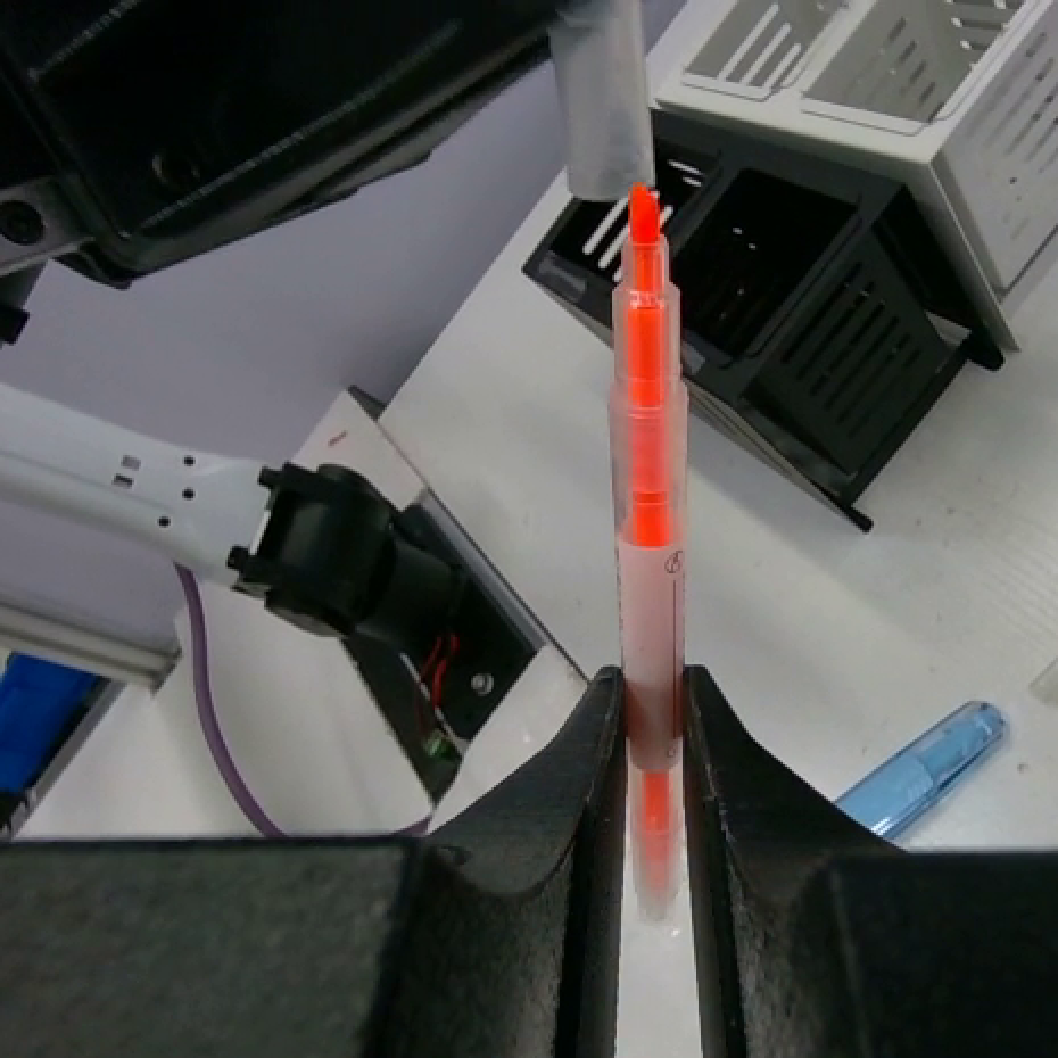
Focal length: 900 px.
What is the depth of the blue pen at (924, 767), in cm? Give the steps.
True size ≈ 2.3 cm
Edge pixels: (908, 746), (945, 793)
Size in the image = √((945 - 908)² + (793 - 746)²) = 60 px
Depth = focal length × true size / size in the image = 900 × 2.3 / 60 = 34.5 cm
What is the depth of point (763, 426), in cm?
37.1
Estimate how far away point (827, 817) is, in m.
0.086
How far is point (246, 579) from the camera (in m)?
0.474
